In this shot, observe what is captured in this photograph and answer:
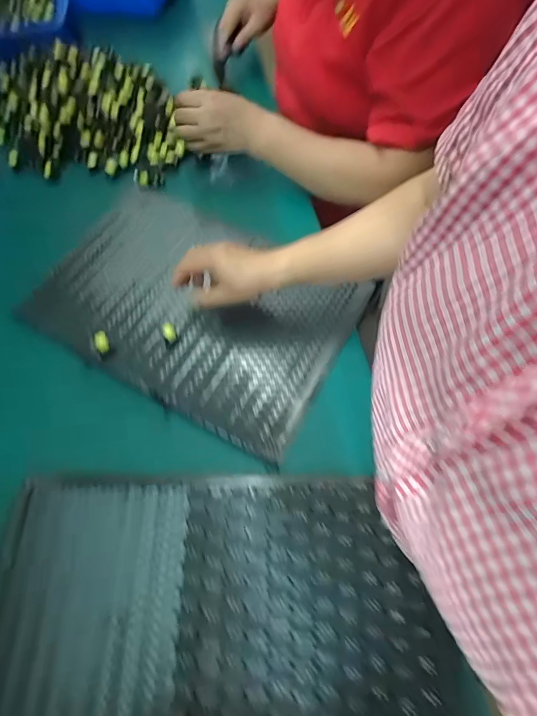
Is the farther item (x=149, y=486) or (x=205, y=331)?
(x=205, y=331)

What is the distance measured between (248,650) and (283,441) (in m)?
0.191

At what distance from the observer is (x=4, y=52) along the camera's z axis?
69.4 cm

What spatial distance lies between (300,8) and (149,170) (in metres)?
0.331

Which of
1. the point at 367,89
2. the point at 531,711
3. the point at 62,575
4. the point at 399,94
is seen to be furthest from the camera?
the point at 367,89

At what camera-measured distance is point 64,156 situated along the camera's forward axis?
2.079ft

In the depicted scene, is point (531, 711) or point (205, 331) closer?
point (531, 711)

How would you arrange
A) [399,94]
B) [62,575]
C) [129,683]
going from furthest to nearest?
[399,94] > [62,575] > [129,683]

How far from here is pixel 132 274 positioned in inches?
20.78

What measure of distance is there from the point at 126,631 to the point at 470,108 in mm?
518

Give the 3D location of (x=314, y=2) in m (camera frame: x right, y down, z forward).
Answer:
(0.066, -0.511, 0.539)

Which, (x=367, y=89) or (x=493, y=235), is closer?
(x=493, y=235)

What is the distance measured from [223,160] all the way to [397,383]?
0.526 m

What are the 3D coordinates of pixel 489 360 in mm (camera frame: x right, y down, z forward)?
(99, 1, 167)

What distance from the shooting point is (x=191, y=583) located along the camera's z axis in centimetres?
35.5

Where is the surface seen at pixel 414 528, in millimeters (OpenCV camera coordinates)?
(80, 94, 205)

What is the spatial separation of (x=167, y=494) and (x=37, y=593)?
16.2 cm

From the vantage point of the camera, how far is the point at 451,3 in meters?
0.389

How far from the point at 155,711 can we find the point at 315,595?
165mm

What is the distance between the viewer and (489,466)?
160mm

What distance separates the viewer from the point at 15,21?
670 millimetres

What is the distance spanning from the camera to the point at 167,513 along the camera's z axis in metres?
0.397

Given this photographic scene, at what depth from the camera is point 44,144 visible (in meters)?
0.602
